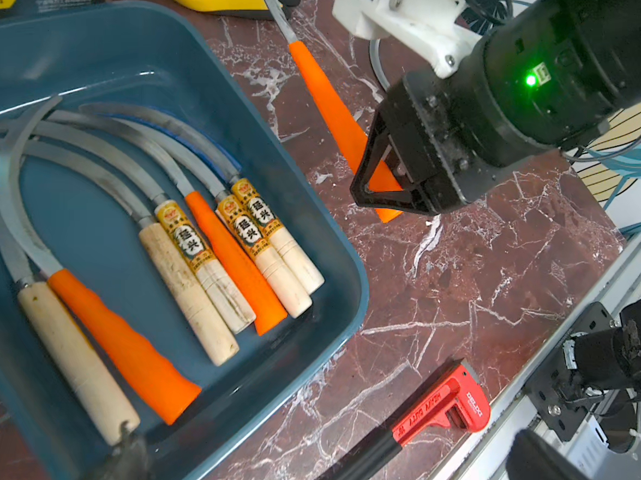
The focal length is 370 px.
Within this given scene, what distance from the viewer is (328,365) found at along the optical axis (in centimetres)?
35.7

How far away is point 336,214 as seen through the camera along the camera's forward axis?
424 mm

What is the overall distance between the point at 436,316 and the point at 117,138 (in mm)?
381

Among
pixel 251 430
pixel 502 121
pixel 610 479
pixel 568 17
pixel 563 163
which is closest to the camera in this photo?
pixel 568 17

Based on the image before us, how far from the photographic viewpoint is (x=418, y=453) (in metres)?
0.35

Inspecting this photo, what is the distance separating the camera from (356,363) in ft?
1.20

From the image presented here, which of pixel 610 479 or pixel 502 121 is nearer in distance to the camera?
pixel 502 121

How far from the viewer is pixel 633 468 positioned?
42.9cm

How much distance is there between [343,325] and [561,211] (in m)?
0.47

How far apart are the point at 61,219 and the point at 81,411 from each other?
5.92 inches

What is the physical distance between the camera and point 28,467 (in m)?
0.26

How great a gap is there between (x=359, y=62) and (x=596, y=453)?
22.00 inches

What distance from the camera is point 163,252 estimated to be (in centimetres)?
31.4

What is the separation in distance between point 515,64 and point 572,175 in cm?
58.8

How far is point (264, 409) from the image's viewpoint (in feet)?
0.84

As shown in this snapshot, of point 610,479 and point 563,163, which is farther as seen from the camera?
point 563,163

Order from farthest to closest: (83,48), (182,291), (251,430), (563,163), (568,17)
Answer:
(563,163)
(83,48)
(182,291)
(251,430)
(568,17)

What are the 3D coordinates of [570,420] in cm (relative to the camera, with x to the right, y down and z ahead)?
(29.0, 19.7, 41.7)

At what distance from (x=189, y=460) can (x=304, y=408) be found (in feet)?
0.37

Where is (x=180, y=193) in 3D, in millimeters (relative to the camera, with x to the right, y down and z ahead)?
(-135, -42, 358)

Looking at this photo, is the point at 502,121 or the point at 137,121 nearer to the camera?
the point at 502,121

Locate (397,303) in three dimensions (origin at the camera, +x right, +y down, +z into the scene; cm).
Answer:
(8.6, 6.7, 40.8)

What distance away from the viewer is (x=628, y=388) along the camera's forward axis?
0.42 meters
